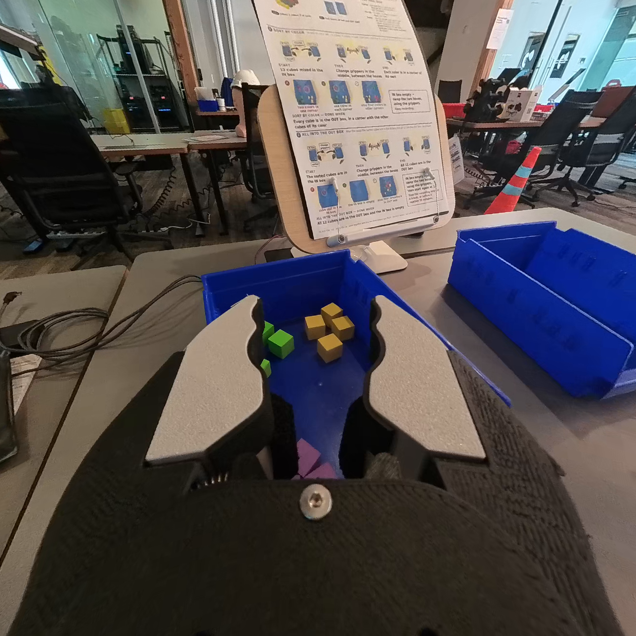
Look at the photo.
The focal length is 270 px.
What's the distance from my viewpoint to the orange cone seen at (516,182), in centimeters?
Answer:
184.4 cm.
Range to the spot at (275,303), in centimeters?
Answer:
40.2 cm.
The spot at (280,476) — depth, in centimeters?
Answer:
24.5 cm.
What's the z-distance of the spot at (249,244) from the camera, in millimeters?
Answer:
634 mm.
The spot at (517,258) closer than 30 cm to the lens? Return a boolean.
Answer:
False
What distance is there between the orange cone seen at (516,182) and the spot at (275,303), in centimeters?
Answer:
222.9 cm.
